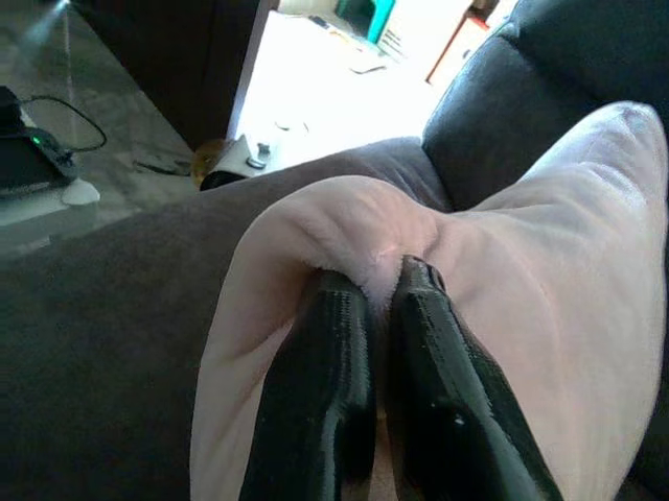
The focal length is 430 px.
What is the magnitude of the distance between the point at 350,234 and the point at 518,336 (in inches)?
2.43

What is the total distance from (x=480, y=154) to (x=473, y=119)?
0.161ft

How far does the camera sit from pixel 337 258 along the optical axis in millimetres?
85

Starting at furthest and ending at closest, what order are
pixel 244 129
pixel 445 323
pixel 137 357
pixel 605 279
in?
pixel 244 129, pixel 137 357, pixel 605 279, pixel 445 323

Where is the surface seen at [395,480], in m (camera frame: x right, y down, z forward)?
(0.010, 0.040, 0.071)

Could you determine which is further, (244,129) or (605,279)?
(244,129)

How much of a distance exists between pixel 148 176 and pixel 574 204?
1060mm

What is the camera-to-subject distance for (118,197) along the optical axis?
981mm

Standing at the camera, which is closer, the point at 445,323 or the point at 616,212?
the point at 445,323

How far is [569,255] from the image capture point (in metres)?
0.17

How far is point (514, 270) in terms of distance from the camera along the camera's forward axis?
12.8cm

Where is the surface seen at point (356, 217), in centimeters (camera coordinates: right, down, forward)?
(0.4, -0.6, 8.9)

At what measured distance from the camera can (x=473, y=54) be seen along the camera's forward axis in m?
0.59

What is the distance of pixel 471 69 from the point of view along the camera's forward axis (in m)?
0.57

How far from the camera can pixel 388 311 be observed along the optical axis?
0.08m

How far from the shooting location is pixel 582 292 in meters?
0.16

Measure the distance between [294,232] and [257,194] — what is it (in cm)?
32.0

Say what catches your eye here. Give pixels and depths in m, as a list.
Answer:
- pink fabric (543, 281): 0.142 m
